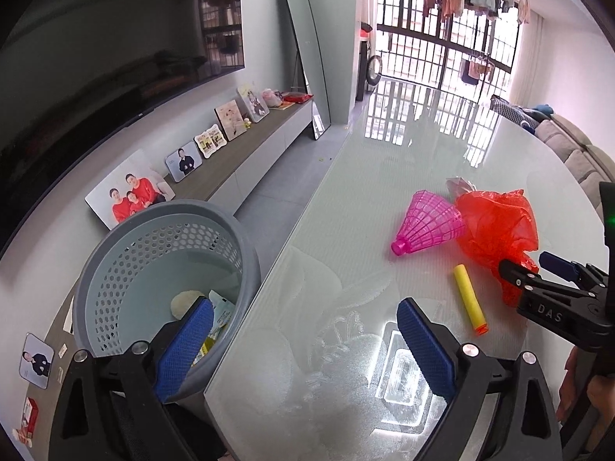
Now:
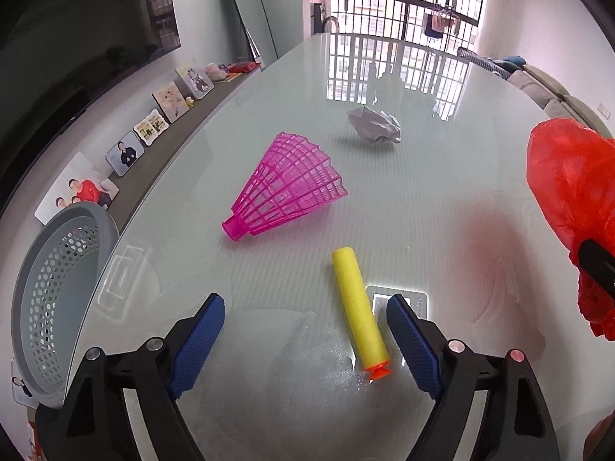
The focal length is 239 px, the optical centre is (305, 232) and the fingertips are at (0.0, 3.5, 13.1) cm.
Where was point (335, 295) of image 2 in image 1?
[455, 292]
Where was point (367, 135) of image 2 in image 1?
[457, 195]
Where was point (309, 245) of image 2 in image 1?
[437, 261]
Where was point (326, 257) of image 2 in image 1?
[448, 269]
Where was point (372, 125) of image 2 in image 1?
[461, 189]
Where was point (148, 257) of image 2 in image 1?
[321, 260]
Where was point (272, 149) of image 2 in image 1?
[422, 201]
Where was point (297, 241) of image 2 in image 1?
[430, 258]
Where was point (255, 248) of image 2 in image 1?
[407, 260]
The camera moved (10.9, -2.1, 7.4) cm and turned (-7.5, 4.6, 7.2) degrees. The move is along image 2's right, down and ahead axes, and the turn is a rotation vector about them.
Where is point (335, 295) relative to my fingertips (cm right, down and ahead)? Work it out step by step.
Match in image 1: (455, 292)
Lens distortion: too large to triangulate
Depth ≈ 12.4 cm
Right of the camera = (x - centre x) · depth / focal length = (335 - 305) · 12.4 / 239 = 1.6 cm
Down from the camera = (y - centre y) · depth / focal length = (295 - 232) · 12.4 / 239 = 3.3 cm
Offset = (right, down, depth) - fingertips = (1.6, 3.3, 12.4) - (0.0, 3.5, 13.1) = (1.6, -0.2, -0.7) cm
Would the fingertips close on that exact spot? yes
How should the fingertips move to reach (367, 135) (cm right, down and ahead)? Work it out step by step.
Match in image 1: (457, 195)
Lens distortion: too large to triangulate
Depth ≈ 18.3 cm
Right of the camera ≈ 5.1 cm
Down from the camera ≈ -8.1 cm
Offset = (right, down, depth) - fingertips = (5.1, -8.1, 18.3) - (0.0, 3.5, 13.1) = (5.1, -11.6, 5.2) cm
Would the fingertips close on that exact spot? no
